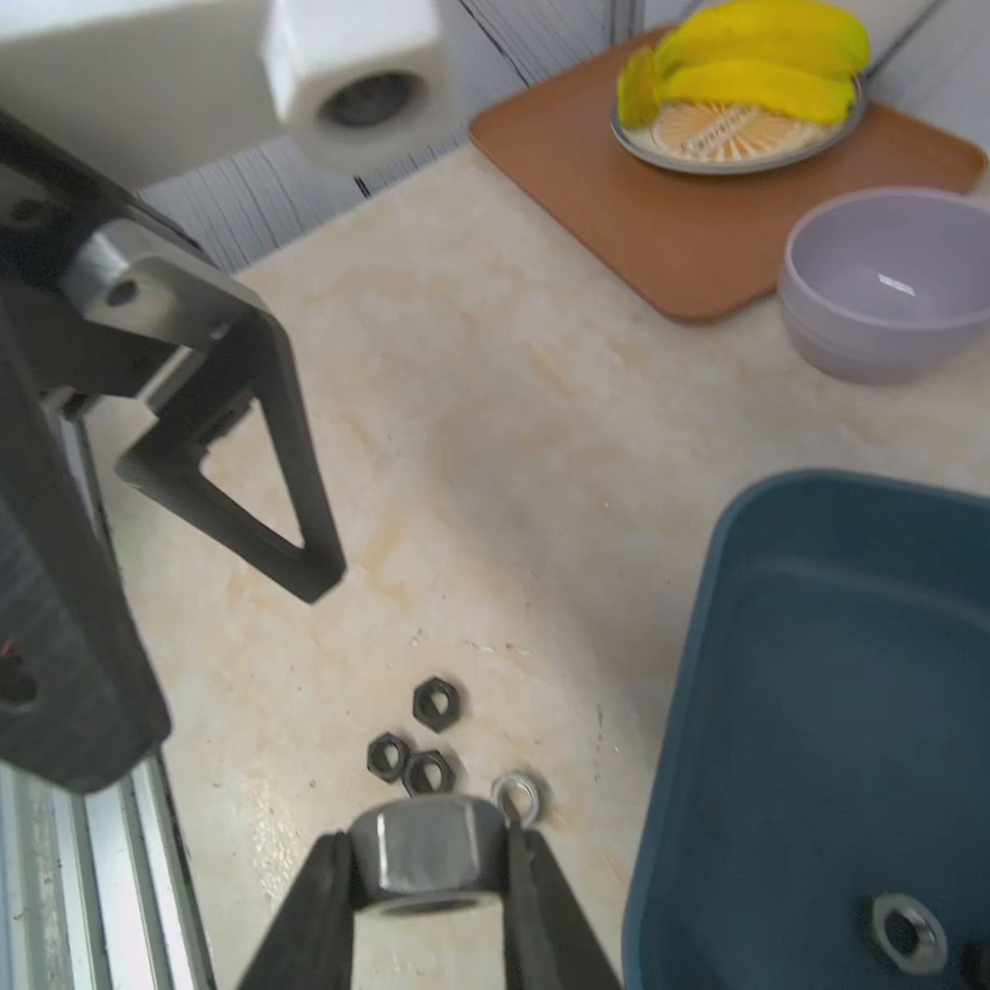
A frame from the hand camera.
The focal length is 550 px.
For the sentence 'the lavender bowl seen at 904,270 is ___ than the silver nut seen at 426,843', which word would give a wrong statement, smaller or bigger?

smaller

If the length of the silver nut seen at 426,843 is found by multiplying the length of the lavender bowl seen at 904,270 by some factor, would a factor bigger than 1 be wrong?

yes

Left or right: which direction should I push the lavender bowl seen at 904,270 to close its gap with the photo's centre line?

left

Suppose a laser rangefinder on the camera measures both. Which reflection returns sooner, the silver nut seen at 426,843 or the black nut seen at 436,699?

the silver nut

